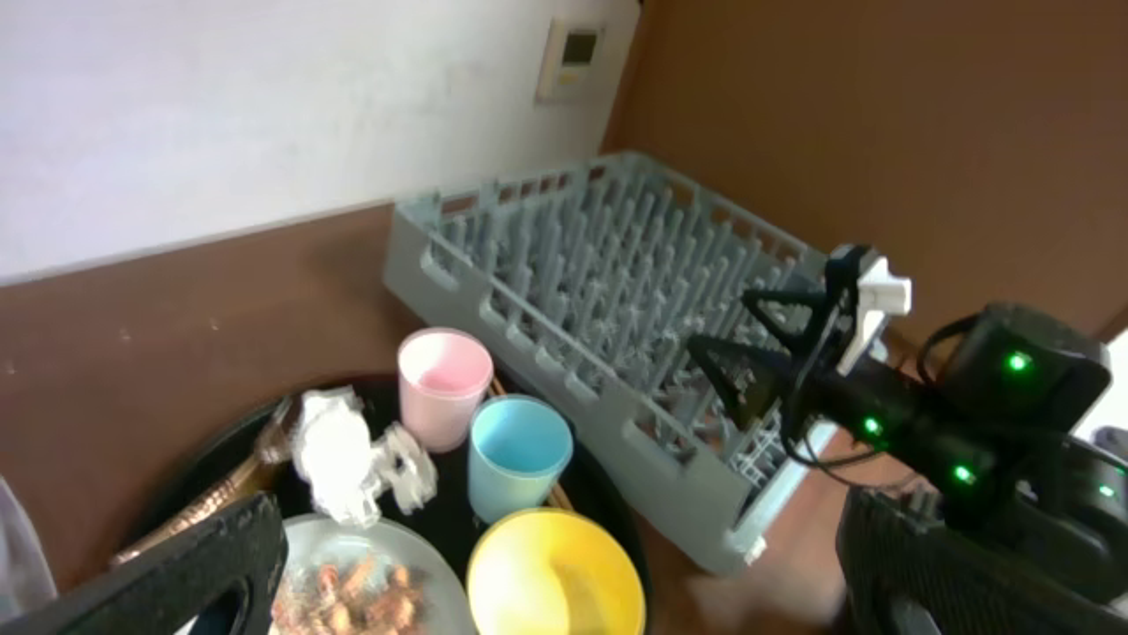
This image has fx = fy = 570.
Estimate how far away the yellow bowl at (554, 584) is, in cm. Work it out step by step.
Actual span ≈ 12.1 cm
Opposite edges: (469, 571), (635, 571)
Span in pixels = 635 − 469 = 166 px
Depth = focal length × actual span ÷ span in pixels = 570 × 12.1 ÷ 166 = 41.5 cm
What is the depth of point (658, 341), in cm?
72.1
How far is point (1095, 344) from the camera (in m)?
0.335
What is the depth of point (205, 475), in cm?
42.8
